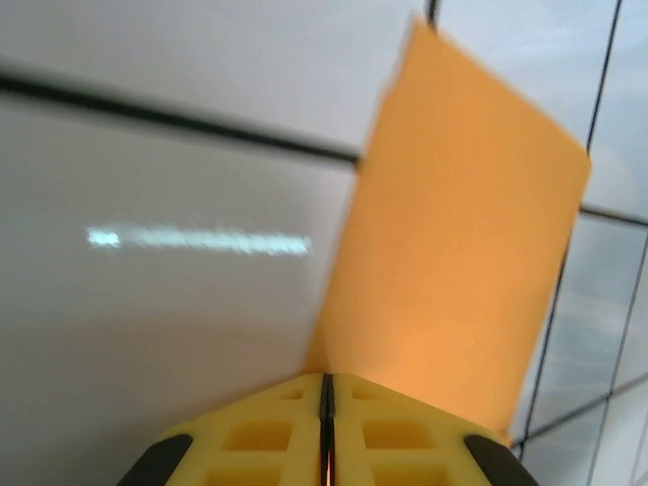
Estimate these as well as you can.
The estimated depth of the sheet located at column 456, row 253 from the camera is 11.7 centimetres.
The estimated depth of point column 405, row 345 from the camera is 11.1 centimetres.
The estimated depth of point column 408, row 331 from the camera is 11.0 centimetres.
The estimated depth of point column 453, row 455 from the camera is 5.9 centimetres.
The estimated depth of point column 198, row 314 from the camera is 7.4 centimetres.
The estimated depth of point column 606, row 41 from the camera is 14.8 centimetres.
